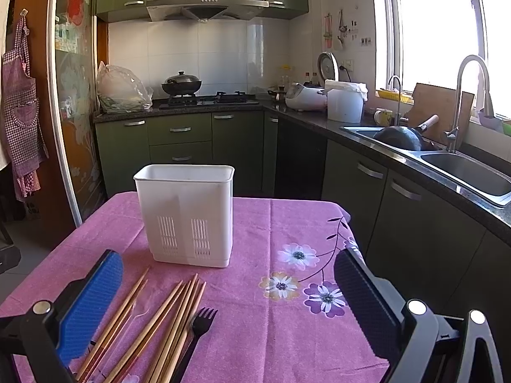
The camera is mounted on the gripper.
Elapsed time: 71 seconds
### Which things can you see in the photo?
A white container, chopsticks, a dark fork, a floral tablecloth, a stove with a pot, a sink, a faucet and dark green cabinets.

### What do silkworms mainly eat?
Silkworms mainly eat mulberry leaves.

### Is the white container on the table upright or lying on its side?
Upright

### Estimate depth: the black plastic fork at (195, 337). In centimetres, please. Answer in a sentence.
It's about 27.9 centimeters away.

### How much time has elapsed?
71 seconds have elapsed.

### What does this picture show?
A robot gripper's two jaws reach over a kitchen table with a pink floral cloth, where a white container stands behind some chopsticks and a fork.

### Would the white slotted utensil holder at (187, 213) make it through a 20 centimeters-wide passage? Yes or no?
Yes

